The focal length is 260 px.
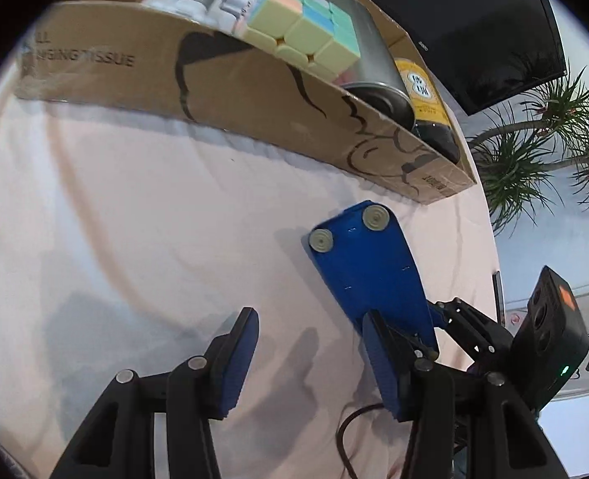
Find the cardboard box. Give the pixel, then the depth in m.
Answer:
(242, 83), 0.112 m

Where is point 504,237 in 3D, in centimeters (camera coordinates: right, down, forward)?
(130.7, -1.6, 120.6)

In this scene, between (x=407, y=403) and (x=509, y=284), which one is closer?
(x=407, y=403)

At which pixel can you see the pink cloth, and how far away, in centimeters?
[142, 217], 11.8 centimeters

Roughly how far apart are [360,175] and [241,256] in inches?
5.26

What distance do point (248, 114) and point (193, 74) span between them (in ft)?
0.143

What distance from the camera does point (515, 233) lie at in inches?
45.06

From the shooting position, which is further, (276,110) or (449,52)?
(449,52)

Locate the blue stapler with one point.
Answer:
(371, 275)

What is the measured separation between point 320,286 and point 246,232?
0.203 feet

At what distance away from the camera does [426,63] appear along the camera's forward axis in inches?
27.54

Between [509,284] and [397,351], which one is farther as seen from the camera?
[509,284]

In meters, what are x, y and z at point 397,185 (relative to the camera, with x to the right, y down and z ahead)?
(0.102, -0.054, 0.236)

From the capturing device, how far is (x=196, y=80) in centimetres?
10.5

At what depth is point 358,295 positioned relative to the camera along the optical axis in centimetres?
16.3

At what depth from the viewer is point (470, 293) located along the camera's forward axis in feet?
1.143

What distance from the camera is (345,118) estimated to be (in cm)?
14.0

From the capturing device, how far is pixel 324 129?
15.2 cm

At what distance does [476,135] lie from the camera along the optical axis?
1110mm

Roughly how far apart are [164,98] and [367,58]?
0.127m
